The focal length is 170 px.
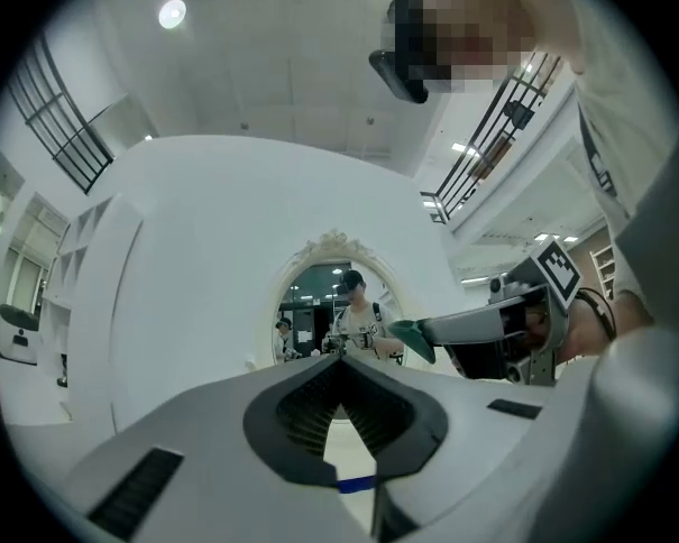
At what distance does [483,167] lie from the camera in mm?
1951

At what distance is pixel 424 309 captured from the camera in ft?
1.886

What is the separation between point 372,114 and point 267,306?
460.7 cm

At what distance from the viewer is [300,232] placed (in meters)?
0.638

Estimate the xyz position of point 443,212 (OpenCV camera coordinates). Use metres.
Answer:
(2.088, -1.173, 2.959)

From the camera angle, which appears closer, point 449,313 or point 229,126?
point 449,313

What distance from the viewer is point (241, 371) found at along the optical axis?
1.469ft

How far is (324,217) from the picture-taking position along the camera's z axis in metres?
0.680

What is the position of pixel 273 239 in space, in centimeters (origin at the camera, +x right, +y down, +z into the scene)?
(-25.5, -12.3, 62.2)

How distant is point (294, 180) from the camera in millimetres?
769

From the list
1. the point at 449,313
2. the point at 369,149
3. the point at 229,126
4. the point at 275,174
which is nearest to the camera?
the point at 449,313

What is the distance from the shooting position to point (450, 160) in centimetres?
393.6

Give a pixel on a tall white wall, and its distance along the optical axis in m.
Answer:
(205, 240), 0.616 m

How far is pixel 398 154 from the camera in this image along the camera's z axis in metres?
3.998

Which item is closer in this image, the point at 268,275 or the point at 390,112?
the point at 268,275

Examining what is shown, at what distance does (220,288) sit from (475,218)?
318.0cm

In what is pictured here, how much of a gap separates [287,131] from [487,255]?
5632mm

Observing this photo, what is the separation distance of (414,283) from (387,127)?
456.3 centimetres
